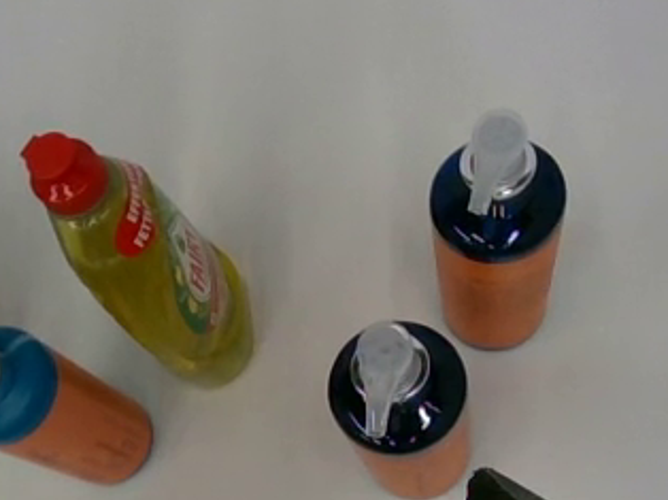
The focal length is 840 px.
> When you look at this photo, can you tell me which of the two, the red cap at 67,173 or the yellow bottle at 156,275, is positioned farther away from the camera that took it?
My answer is the yellow bottle.
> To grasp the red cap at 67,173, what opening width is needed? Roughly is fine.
Something like 0.03 m.
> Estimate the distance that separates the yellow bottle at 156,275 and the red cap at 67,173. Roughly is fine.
It comes to 0.07 m.
